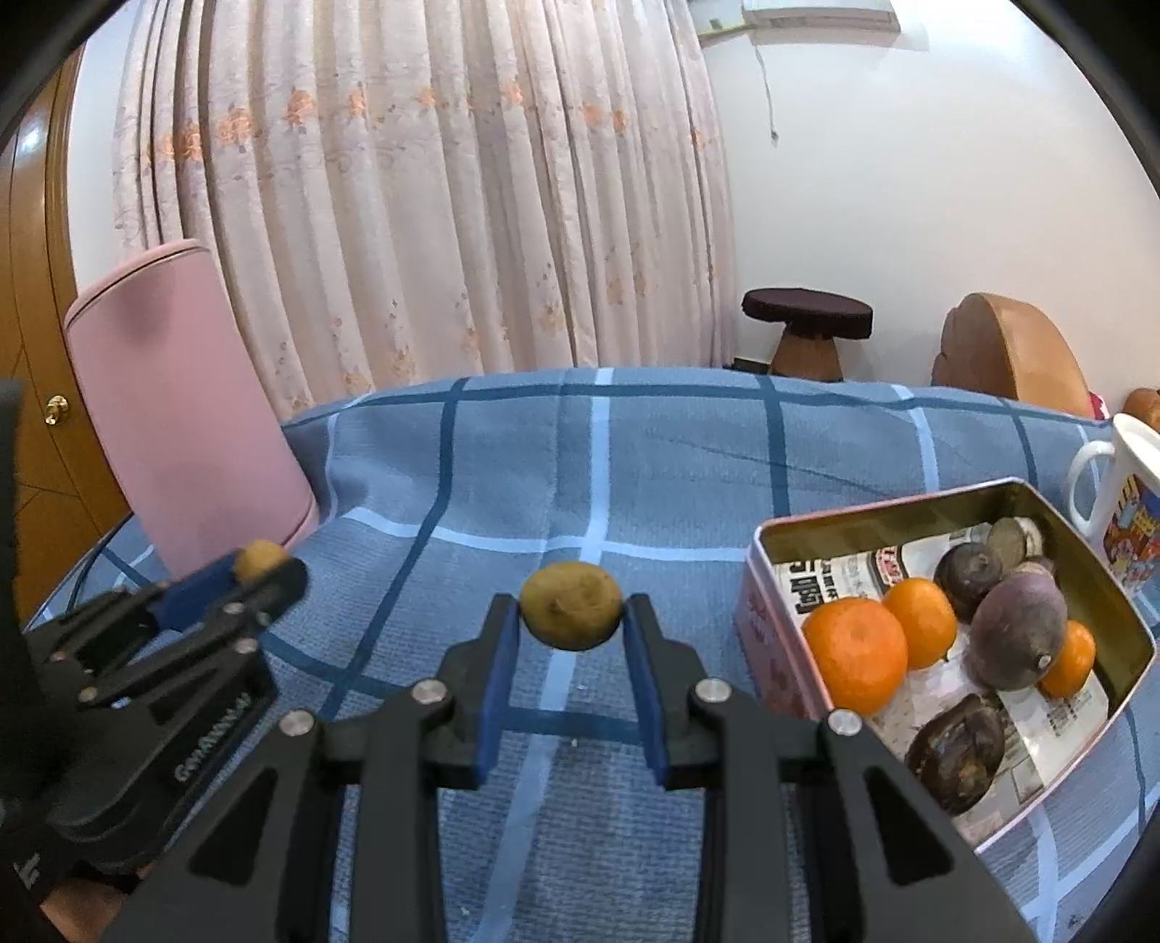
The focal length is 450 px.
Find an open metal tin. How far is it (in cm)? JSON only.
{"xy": [936, 508], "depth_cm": 17.2}
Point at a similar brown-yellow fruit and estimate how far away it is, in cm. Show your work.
Location: (571, 606)
Endpoints: (522, 614), (623, 599)
Apparent span = sqrt((623 - 522)^2 + (614 - 599)^2) = 102 px
True span ≈ 2.8 cm
Depth = focal length * true span / apparent span = 450 * 2.8 / 102 = 12.4 cm
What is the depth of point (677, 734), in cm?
6.9
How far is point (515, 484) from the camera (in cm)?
27.7
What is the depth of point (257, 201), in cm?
59.7
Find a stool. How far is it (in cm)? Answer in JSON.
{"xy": [805, 320], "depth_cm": 157.5}
